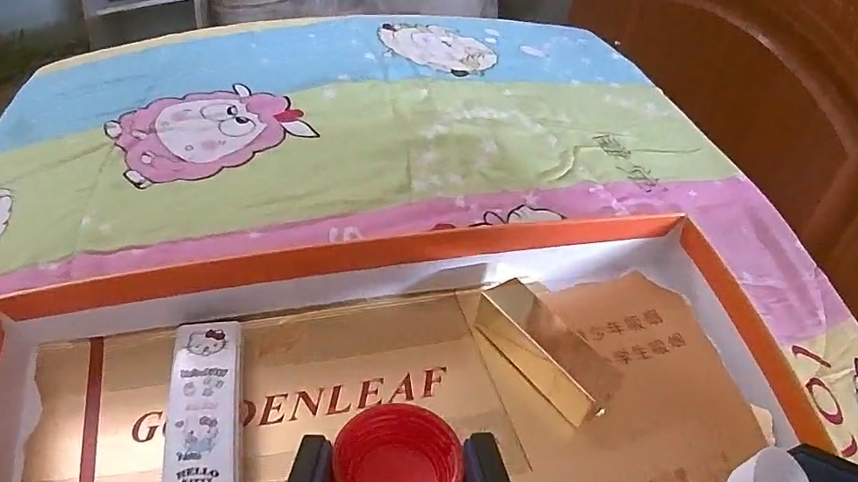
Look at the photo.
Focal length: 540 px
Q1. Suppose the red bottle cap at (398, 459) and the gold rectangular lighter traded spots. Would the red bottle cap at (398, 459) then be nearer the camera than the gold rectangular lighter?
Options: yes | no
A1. no

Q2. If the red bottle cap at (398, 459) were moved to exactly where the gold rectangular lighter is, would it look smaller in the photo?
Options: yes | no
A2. yes

